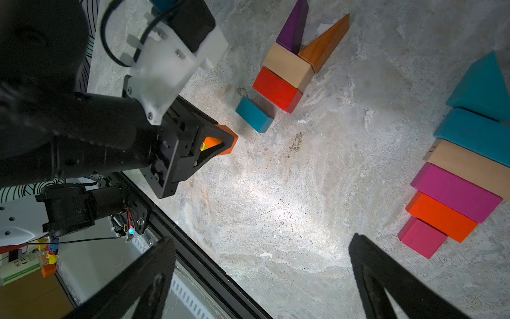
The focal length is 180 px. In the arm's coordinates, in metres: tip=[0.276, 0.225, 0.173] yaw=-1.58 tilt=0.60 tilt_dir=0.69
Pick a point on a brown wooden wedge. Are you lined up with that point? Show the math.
Brown wooden wedge: pixel (326, 43)
Where the gripper would land if it went straight down: (309, 195)
Gap right in the picture ≈ 0.021 m
Gap up in the picture ≈ 0.174 m
Picture right, in the arm's axes = (cos(yaw), sin(yaw)) = (cos(-1.58), sin(-1.58)) = (-0.009, -1.000)
Picture up, in the arm's axes = (-sin(yaw), cos(yaw)) = (1.000, -0.009)
Move = gap right × picture right + gap up × picture up = 0.021 × (-0.009, -1.000) + 0.174 × (1.000, -0.009) = (0.174, -0.023) m
Goal = tip + move = (0.276, 0.225) + (0.174, -0.023) = (0.450, 0.202) m
Length of the move = √(0.174² + (-0.023)²) = 0.176 m
Lined up (within 0.02 m)? 0.176 ≥ 0.02, so no
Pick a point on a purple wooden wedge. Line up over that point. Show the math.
Purple wooden wedge: pixel (293, 28)
Where the gripper would land if it went straight down: (309, 195)
Gap right in the picture ≈ -0.017 m
Gap up in the picture ≈ 0.201 m
Picture right, in the arm's axes = (cos(yaw), sin(yaw)) = (cos(-1.58), sin(-1.58)) = (-0.009, -1.000)
Picture up, in the arm's axes = (-sin(yaw), cos(yaw)) = (1.000, -0.009)
Move = gap right × picture right + gap up × picture up = -0.017 × (-0.009, -1.000) + 0.201 × (1.000, -0.009) = (0.201, 0.015) m
Goal = tip + move = (0.276, 0.225) + (0.201, 0.015) = (0.477, 0.240) m
Length of the move = √(0.201² + 0.015²) = 0.202 m
Already lined up (within 0.02 m)? 0.202 ≥ 0.02, so no
